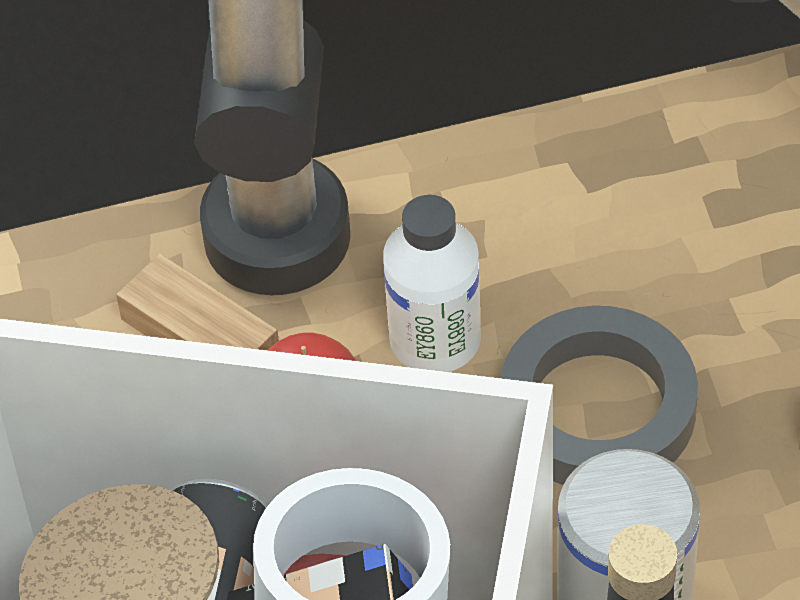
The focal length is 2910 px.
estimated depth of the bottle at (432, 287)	1.64 metres
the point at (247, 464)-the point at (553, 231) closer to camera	The point at (247, 464)
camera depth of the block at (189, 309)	1.71 metres
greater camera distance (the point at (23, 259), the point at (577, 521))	The point at (23, 259)
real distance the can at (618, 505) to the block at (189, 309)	0.32 metres
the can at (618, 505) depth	1.52 metres
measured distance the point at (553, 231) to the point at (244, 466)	0.33 metres
